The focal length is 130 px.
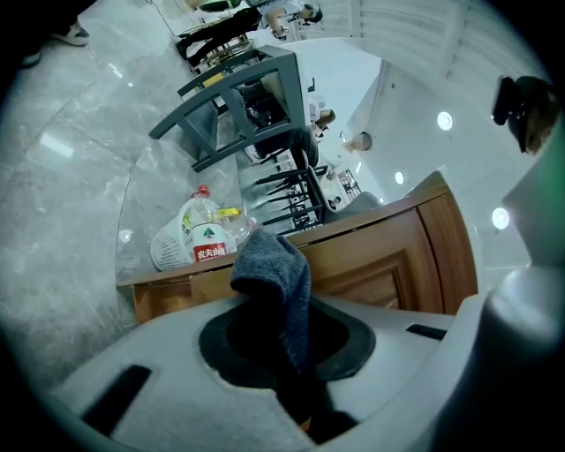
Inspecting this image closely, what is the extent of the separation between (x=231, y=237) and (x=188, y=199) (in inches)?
17.55

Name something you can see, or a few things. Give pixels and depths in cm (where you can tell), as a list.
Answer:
- panelled door (388, 265): 10.7 cm
- dark grey-blue cloth (275, 269)

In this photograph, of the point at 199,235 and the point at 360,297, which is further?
the point at 199,235

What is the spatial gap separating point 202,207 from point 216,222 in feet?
0.287

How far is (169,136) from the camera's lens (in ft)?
1.811

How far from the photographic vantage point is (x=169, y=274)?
0.513 feet

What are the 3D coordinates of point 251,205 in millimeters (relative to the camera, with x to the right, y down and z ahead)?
(-178, -105, 747)

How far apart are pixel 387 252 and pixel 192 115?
3.025ft

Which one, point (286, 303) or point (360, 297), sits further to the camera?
point (360, 297)

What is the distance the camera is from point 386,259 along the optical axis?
0.108 m

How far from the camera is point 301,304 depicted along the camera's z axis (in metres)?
0.087

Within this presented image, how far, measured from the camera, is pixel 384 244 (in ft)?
0.363

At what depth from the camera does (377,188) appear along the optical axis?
18.361 ft

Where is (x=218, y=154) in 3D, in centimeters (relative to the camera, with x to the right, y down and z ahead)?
(-38.1, -41.1, 70.3)

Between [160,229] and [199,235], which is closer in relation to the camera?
[199,235]

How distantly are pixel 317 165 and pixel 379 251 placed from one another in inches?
49.16

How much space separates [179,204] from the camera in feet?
1.880

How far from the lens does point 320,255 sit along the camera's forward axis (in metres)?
0.122
